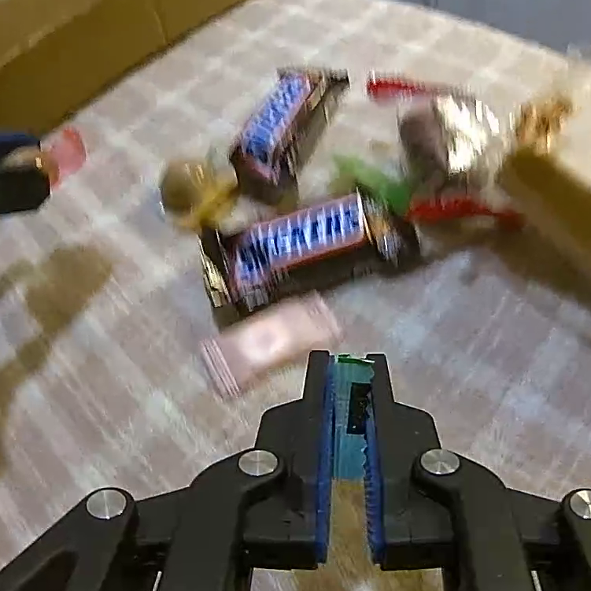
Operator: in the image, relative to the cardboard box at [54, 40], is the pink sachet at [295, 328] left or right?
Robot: right
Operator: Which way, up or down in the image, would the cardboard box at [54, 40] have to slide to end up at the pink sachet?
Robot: down
